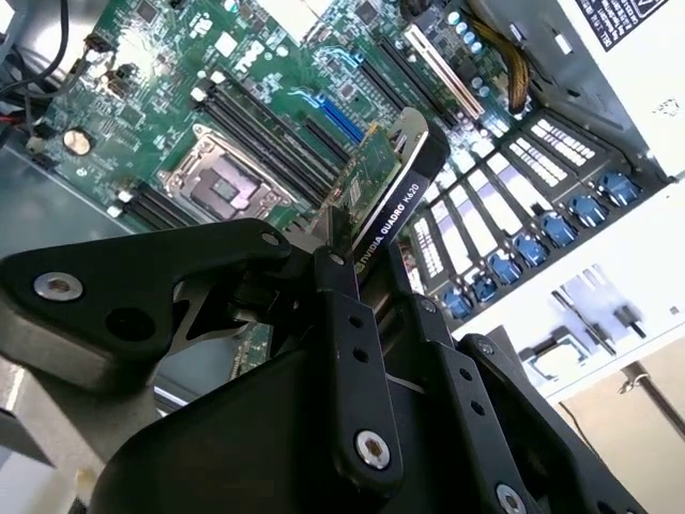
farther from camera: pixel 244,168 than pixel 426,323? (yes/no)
yes
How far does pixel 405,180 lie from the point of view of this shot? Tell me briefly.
Estimated at 13 centimetres.
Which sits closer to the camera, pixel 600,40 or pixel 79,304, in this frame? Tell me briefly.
Looks like pixel 79,304.
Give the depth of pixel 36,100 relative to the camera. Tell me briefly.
The depth is 34 centimetres.
